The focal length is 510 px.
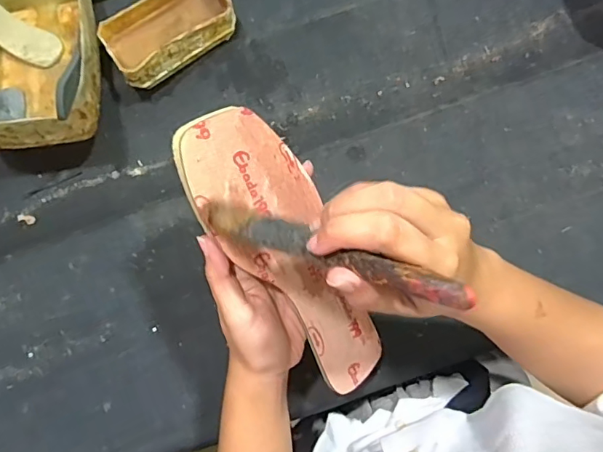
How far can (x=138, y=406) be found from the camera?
44.0cm

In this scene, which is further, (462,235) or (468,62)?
(468,62)

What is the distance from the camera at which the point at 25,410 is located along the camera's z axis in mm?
448

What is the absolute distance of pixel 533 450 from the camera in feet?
0.886

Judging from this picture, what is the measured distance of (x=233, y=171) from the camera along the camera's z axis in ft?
1.023

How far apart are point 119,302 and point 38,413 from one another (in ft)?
0.379

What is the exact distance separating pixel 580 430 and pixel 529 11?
458 millimetres

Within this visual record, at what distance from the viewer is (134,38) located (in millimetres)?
514

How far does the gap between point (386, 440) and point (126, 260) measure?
0.278 m

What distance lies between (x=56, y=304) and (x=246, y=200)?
25.9 centimetres

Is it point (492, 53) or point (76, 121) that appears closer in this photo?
point (76, 121)

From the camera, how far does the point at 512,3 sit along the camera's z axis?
1.825ft

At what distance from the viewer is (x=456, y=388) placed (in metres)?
0.447

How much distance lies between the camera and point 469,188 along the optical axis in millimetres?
483

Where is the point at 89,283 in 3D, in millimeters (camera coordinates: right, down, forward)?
(-196, 53, 473)

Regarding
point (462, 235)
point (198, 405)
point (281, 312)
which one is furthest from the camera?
point (198, 405)

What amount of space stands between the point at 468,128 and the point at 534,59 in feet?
0.411

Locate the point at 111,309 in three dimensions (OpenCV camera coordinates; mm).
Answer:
(-174, 76, 470)

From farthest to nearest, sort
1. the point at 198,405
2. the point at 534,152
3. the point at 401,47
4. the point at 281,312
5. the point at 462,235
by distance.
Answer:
1. the point at 401,47
2. the point at 534,152
3. the point at 198,405
4. the point at 281,312
5. the point at 462,235

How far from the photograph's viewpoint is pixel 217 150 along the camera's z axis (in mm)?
305

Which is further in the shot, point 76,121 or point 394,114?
point 394,114

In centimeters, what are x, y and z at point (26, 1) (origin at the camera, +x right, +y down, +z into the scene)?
(-29.0, -23.7, 54.0)

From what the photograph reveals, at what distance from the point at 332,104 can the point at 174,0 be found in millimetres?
191
